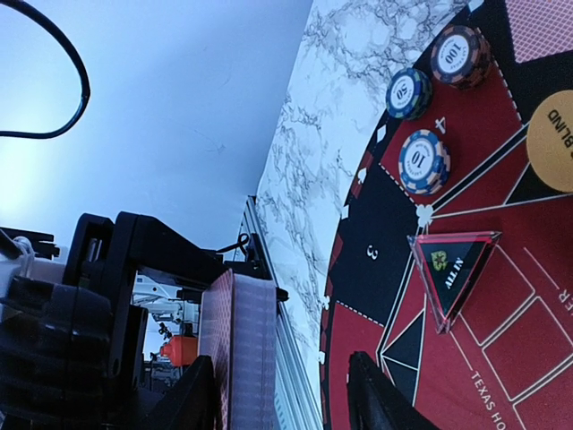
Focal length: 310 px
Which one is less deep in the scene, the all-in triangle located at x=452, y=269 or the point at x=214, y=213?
all-in triangle located at x=452, y=269

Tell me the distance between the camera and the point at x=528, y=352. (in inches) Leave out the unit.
4.2

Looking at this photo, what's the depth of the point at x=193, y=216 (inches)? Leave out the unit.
27.9

